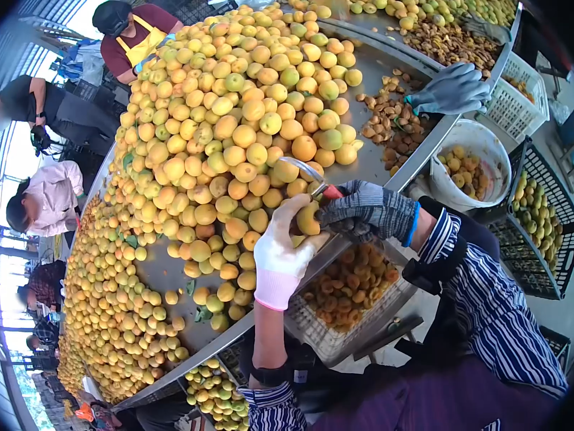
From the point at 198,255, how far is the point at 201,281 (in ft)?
0.297

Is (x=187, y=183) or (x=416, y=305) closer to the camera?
(x=187, y=183)

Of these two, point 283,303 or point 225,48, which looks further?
point 225,48

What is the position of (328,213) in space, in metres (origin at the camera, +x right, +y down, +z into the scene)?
(0.051, -0.002, 0.269)

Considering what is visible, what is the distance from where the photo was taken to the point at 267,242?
26.8 cm

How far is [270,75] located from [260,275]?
1.348ft

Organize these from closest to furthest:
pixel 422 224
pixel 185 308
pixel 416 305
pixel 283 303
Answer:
pixel 422 224, pixel 283 303, pixel 185 308, pixel 416 305

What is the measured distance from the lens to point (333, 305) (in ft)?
2.272

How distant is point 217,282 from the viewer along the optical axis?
506 millimetres

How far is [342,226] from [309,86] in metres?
0.346

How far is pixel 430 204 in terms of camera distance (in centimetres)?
53.7

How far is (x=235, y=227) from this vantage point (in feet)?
1.486

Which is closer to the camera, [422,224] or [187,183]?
[422,224]

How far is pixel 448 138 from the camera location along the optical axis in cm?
56.3

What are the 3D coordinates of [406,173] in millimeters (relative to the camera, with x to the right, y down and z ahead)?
(213, -75, 346)

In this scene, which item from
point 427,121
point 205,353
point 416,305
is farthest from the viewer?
point 416,305

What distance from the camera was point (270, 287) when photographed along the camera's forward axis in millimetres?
270

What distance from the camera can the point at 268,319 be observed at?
277 millimetres

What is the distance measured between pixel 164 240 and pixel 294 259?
0.505 meters

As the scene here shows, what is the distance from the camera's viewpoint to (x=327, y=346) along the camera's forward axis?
0.587 metres

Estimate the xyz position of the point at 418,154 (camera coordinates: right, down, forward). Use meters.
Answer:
(0.242, -0.113, 0.342)

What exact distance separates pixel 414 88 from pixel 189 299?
2.616 ft

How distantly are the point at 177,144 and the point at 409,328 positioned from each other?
924 millimetres
